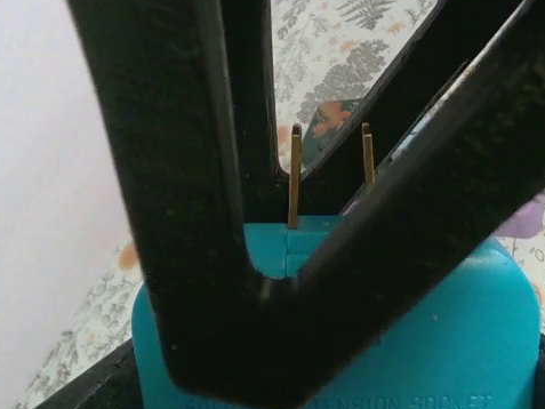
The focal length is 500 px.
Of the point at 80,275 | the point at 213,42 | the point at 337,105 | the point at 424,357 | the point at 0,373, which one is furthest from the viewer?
the point at 80,275

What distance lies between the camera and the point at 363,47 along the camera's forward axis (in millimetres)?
547

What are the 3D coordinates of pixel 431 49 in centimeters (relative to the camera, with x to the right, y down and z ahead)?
(2.9, -2.8, 8.6)

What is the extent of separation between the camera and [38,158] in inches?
20.09

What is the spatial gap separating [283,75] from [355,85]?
0.116 meters

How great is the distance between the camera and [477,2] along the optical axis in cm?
8.2

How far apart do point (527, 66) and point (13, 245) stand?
0.541 metres

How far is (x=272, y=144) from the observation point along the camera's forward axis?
94 millimetres

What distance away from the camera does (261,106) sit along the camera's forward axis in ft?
0.294

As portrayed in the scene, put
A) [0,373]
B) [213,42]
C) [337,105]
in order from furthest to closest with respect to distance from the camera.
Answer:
[0,373] > [337,105] > [213,42]

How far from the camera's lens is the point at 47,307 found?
53.7 centimetres

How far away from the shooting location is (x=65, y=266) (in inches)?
21.49

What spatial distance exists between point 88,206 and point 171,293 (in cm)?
54.0

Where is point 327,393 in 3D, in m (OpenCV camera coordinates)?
(0.009, 0.030, 0.080)

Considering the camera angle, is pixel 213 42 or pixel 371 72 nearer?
pixel 213 42

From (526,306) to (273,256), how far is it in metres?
0.040

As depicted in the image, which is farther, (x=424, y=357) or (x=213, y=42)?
(x=424, y=357)

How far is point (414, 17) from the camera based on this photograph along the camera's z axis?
527 mm

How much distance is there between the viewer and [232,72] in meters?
0.087

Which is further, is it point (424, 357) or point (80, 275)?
point (80, 275)

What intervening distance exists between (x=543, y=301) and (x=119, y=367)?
0.959 feet

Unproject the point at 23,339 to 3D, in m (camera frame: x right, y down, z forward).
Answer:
(-0.245, 0.133, 0.523)
